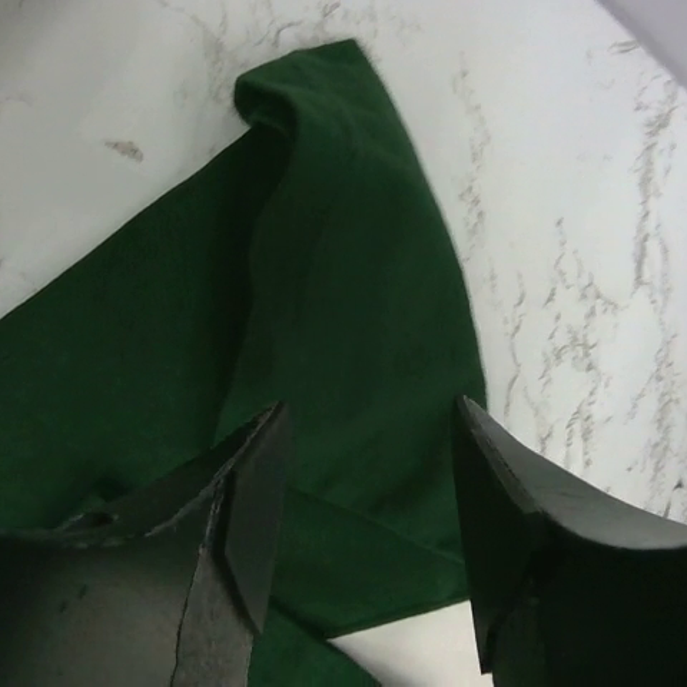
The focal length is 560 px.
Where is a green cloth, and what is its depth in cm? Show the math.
Pixel: (291, 275)
Opposite edges: (103, 244), (446, 603)
Apparent span = √((446 − 103)² + (603 − 244)²) = 497 px
Physical span ≈ 18.9 cm
Distance = focal length × physical span / apparent span = 560 × 18.9 / 497 = 21.3 cm
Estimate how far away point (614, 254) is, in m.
0.264
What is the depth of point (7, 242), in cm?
17.3
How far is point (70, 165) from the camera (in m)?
0.179
